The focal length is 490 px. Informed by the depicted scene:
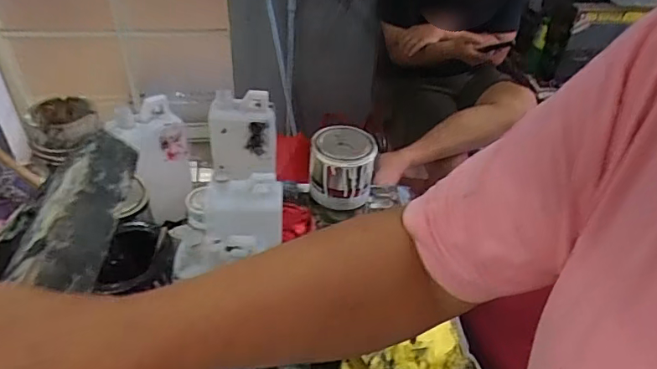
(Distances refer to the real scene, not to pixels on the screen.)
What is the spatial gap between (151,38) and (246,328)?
2.21 metres

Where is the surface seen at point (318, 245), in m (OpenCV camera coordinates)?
(-0.007, 0.039, 0.317)

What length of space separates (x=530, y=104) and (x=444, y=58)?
1.056 ft

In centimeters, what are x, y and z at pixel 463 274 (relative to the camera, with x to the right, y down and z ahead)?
(9.1, 6.1, 32.7)

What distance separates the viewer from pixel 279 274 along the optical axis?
0.938ft

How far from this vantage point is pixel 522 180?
304mm

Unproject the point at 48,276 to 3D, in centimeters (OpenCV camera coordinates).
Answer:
(-15.0, 5.0, 27.3)

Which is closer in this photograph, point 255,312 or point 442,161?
point 255,312

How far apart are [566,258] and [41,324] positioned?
0.916 feet

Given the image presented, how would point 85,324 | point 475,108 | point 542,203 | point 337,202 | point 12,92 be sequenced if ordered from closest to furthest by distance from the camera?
point 85,324
point 542,203
point 337,202
point 475,108
point 12,92

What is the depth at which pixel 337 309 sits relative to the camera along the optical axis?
0.30 meters

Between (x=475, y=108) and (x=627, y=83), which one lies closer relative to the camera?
(x=627, y=83)

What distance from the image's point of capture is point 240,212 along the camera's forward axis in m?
0.60

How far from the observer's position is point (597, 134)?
10.40 inches

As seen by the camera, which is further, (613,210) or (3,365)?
(613,210)

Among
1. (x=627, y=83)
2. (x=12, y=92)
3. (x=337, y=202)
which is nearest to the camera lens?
(x=627, y=83)

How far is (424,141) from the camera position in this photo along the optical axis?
5.148ft

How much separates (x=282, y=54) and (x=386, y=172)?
1.04 metres

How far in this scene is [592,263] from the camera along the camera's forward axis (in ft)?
0.88

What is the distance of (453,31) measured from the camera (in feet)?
5.44

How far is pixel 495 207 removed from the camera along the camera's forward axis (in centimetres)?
31.3

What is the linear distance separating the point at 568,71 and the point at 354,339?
1996 mm

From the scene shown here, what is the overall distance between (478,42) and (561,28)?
33.92 inches
